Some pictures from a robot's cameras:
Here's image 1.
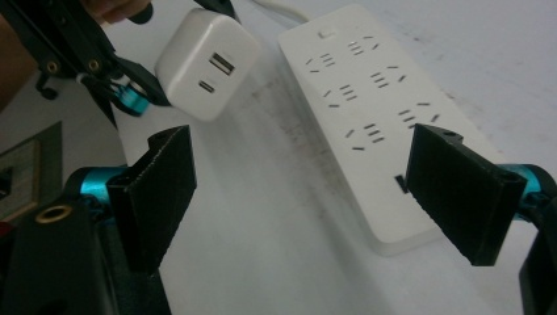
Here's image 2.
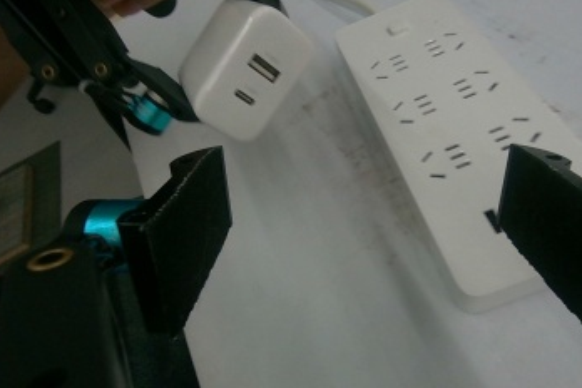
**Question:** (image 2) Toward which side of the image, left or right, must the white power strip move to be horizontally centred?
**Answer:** left

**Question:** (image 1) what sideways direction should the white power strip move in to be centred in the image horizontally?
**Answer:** left

